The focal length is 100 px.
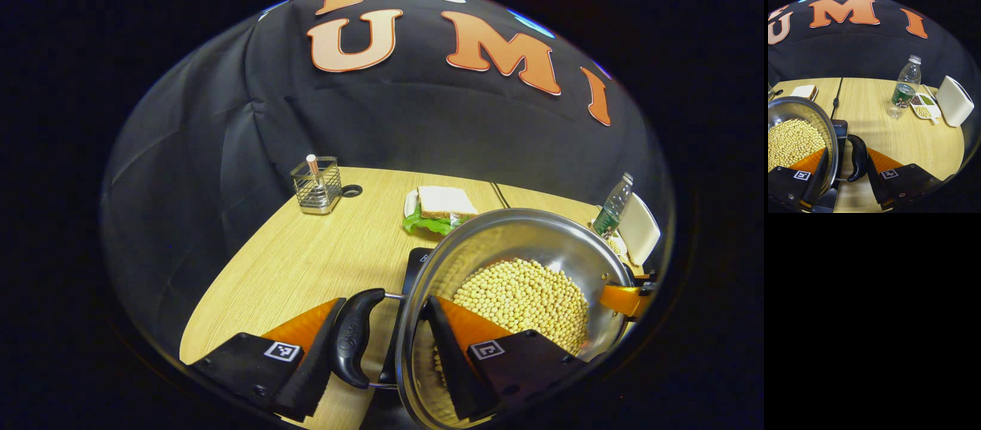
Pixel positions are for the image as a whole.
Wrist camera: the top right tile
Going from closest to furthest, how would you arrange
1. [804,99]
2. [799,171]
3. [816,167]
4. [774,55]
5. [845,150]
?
[799,171] < [816,167] < [804,99] < [845,150] < [774,55]

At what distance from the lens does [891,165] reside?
86 millimetres

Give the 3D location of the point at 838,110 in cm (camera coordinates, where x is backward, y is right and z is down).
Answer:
(-30.6, -12.3, 1.7)

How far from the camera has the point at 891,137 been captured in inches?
10.48

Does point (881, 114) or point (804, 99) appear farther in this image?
point (881, 114)

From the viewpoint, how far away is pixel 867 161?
0.347ft

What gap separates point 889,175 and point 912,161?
206 millimetres

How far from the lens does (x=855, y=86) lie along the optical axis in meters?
0.424

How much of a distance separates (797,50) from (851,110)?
501mm

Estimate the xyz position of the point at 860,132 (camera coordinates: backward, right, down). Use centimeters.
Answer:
(-26.3, -3.6, 8.6)

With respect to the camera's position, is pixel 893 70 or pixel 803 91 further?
pixel 893 70

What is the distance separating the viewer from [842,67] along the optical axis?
485mm

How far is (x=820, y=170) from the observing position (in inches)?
2.57

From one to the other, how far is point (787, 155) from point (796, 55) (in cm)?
57.7

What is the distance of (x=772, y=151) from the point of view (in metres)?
0.091

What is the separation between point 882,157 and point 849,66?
52.9 cm

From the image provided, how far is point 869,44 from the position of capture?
403 mm
